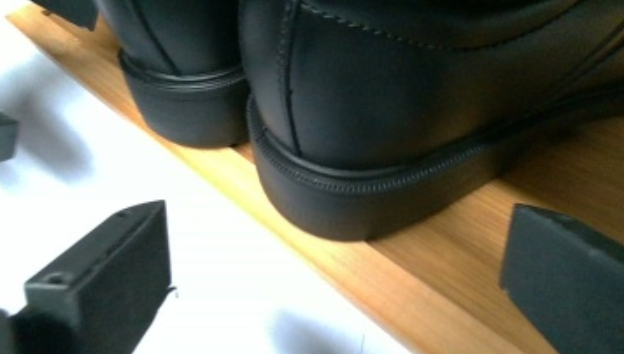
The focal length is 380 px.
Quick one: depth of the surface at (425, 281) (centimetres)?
Approximately 13.6cm.
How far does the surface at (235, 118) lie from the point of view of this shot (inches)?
Depth: 6.4in.
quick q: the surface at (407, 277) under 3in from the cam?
No.
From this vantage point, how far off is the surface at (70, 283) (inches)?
About 2.2in from the camera.
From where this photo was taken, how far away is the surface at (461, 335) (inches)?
The surface at (461, 335) sits about 4.7in away.
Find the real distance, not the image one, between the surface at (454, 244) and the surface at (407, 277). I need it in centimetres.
Roughly 2.5cm in a straight line.
